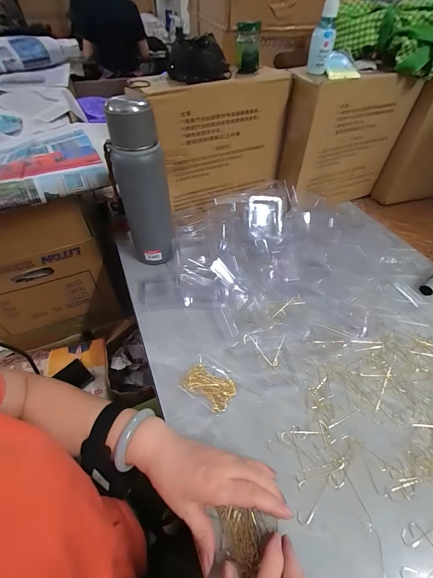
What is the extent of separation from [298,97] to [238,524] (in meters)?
0.668

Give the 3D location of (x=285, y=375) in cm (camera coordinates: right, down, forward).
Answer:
(10.2, 12.8, 40.1)

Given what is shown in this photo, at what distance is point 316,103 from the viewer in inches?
18.88

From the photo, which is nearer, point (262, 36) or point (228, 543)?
point (228, 543)

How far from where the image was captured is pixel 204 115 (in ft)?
1.583

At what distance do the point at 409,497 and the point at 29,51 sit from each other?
5.973ft

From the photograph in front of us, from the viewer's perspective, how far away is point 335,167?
2.042ft

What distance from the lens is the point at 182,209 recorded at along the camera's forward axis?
1.952 ft

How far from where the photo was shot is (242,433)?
13.78 inches

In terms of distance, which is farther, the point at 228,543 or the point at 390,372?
the point at 390,372

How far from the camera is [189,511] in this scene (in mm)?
273

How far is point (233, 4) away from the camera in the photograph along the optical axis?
1.867 feet

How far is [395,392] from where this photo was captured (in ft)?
1.265

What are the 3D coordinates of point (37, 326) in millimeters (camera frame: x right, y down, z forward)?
(-496, 103, 751)

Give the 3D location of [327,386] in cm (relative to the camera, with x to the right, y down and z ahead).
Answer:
(15.9, 14.0, 39.0)

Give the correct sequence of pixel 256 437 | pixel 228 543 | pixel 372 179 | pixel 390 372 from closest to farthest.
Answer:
1. pixel 228 543
2. pixel 256 437
3. pixel 390 372
4. pixel 372 179

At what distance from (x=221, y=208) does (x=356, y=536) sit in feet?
1.754

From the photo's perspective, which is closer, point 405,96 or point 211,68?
point 211,68

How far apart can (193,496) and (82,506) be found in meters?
0.105

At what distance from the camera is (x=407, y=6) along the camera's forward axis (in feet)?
1.607

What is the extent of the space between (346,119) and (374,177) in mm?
224

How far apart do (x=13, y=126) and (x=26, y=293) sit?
17.60 inches

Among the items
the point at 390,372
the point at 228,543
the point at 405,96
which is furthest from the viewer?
the point at 405,96
